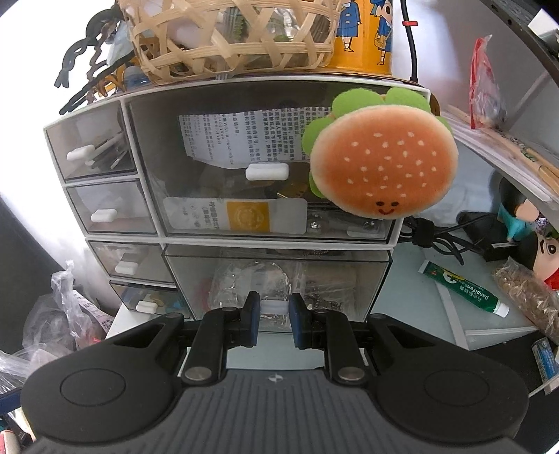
nearer of the spot at pixel <218, 223> and the spot at pixel <372, 214>: the spot at pixel <372, 214>
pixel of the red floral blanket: no red floral blanket in this image
farther item, the green tube vs the spot at pixel <404, 237>: the spot at pixel <404, 237>
the spot at pixel <89, 315> ↔ the spot at pixel <276, 44> distance: 0.487 m
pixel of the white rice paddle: not in frame
range to the plush burger: 0.084 m
yellow tin (x, y): <363, 35>
